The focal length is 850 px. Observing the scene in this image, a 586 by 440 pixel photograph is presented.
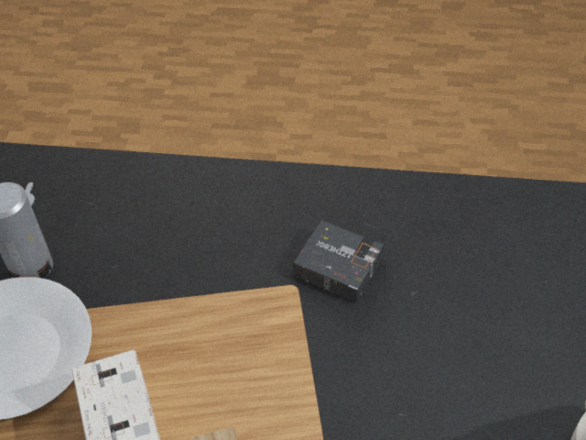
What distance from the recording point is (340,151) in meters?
2.17

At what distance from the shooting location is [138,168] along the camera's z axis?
44.86 inches

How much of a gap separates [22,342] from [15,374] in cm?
4.1

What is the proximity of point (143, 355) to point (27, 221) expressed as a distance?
7.86 inches

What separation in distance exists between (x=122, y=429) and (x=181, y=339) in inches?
6.53

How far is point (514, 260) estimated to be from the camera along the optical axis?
1.03 m

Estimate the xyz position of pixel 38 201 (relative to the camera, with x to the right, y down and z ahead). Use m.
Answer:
(-0.335, -0.025, 1.106)

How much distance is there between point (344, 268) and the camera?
3.259ft

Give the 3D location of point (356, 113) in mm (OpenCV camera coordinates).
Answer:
(169, -283, 2261)

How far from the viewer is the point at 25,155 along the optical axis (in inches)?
45.65

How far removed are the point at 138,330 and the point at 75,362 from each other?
8.3 centimetres

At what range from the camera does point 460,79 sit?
233.6 cm

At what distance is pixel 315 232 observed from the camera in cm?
102.8

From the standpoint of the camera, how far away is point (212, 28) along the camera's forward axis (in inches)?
98.55

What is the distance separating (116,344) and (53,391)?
92 mm

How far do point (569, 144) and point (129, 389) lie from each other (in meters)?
1.62

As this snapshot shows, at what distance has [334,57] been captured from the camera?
7.899 feet

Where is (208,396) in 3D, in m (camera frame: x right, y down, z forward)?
(-0.092, 0.192, 0.921)
